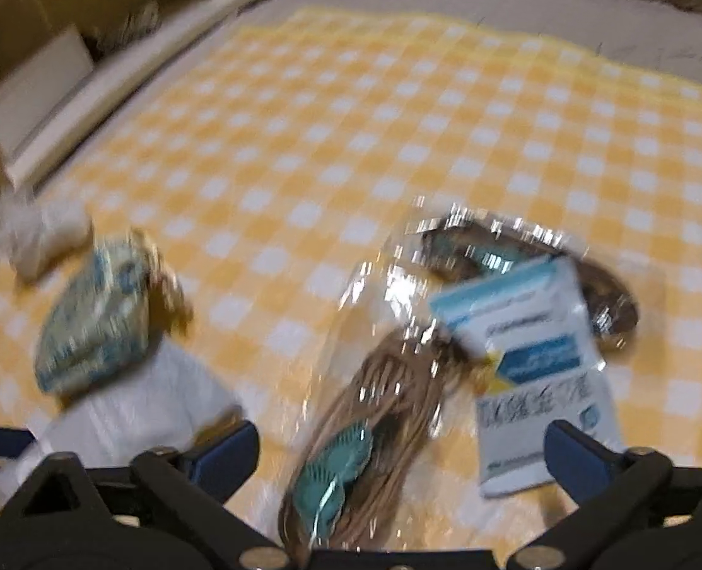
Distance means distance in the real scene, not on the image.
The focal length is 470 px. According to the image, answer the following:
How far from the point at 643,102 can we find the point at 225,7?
504mm

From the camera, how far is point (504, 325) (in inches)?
7.56

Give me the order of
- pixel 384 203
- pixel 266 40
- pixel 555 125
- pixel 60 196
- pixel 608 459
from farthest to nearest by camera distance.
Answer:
pixel 266 40, pixel 60 196, pixel 555 125, pixel 384 203, pixel 608 459

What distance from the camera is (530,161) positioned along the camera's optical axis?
29.5 centimetres

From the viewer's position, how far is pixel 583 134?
304 mm

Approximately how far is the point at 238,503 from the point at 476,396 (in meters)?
0.115

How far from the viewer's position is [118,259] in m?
0.216

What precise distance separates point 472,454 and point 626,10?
0.578 m

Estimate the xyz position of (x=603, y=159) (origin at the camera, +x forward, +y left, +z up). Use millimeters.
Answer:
(286, -174, 91)

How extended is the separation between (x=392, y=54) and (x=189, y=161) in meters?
0.209

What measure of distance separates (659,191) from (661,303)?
9.5 centimetres

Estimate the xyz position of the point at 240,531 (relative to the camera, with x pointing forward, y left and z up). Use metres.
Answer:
(0.062, 0.017, -0.036)

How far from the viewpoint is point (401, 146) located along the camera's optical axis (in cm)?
31.9

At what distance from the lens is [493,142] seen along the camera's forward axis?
1.022 feet

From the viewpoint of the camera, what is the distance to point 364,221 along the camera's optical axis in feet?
0.918

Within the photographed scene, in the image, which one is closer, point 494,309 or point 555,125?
point 494,309

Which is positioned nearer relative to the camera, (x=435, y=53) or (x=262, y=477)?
(x=262, y=477)

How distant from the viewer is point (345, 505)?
0.546 feet

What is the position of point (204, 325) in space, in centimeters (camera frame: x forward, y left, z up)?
(24.8, 8.1, -2.1)

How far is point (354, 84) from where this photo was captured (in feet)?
1.240

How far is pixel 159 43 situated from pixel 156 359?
0.447m

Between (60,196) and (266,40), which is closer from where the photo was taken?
(60,196)

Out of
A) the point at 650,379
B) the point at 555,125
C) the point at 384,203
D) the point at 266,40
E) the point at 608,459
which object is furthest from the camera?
the point at 266,40
